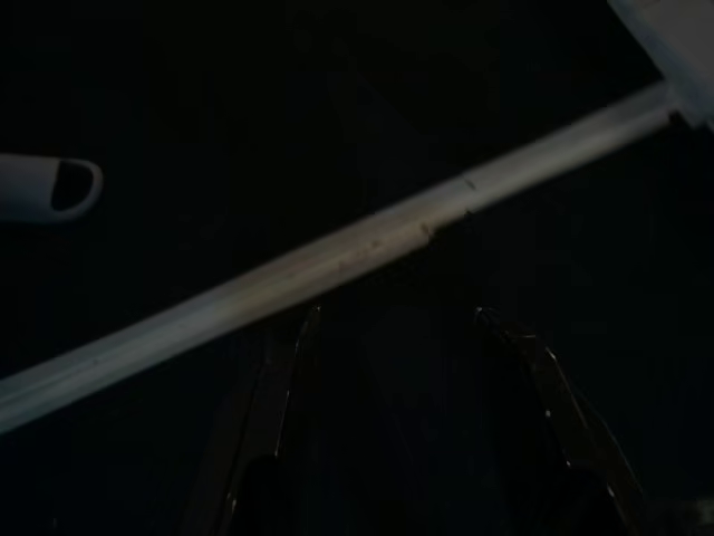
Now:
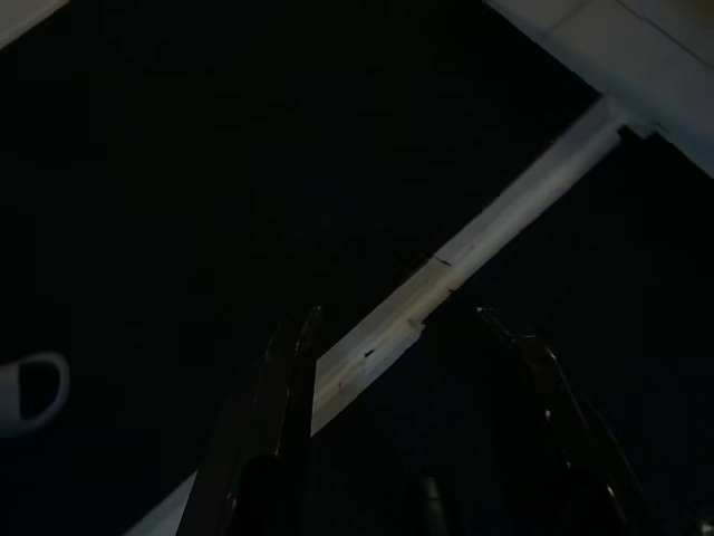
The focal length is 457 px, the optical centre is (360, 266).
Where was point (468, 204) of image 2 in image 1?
[505, 142]
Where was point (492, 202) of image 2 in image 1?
[529, 147]
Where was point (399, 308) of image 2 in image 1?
[416, 214]
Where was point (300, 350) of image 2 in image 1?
on the gripper
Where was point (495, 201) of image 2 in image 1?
[533, 147]
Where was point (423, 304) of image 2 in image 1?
[439, 215]
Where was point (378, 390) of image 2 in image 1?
[377, 275]
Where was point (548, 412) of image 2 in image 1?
on the gripper
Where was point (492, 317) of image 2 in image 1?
on the gripper
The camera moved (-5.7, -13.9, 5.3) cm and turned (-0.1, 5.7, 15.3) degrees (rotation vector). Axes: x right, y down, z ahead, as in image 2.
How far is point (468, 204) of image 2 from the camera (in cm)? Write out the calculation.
Same point in image 1: (505, 142)
Lens distortion: small
Corrected for the turn = (505, 142) rotated by (0.1, -5.7, -15.3) degrees = (420, 117)
Parallax in y = 117 − 204 = -87 px
Pixels from centre = 117 − 266 = -149 px
Depth = (focal length × move down − pixels from centre × move ahead) / parallax = (457 × (-13.9) − (-149) × 5.3) / (-87) = (-6352.3 − (-789.7)) / (-87) = -5562.6 / (-87) = 63.9 cm
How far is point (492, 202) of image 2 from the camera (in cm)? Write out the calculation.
Same point in image 1: (529, 147)
Lens distortion: small
Corrected for the turn = (529, 147) rotated by (0.1, -5.7, -15.3) degrees = (444, 116)
Parallax in y = 116 − 202 = -86 px
Pixels from centre = 116 − 266 = -150 px
Depth = (focal length × move down − pixels from centre × move ahead) / parallax = (457 × (-13.9) − (-150) × 5.3) / (-86) = (-6352.3 − (-795)) / (-86) = -5557.3 / (-86) = 64.6 cm
